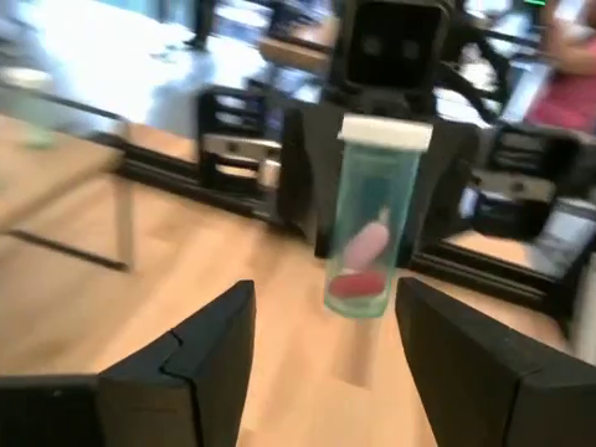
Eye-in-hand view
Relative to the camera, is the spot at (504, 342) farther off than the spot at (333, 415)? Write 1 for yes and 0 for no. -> 0
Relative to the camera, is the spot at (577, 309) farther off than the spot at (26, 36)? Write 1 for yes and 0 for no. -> 0
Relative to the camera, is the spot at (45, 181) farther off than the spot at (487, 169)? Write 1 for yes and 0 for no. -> 1
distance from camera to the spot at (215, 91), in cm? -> Estimated at 20.5 centimeters.
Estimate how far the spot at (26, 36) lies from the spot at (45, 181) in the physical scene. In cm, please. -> Looks like 425.0 centimeters.
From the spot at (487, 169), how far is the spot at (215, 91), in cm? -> Approximately 13.9 centimeters.
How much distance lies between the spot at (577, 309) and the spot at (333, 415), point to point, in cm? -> Approximately 36.8 centimeters.
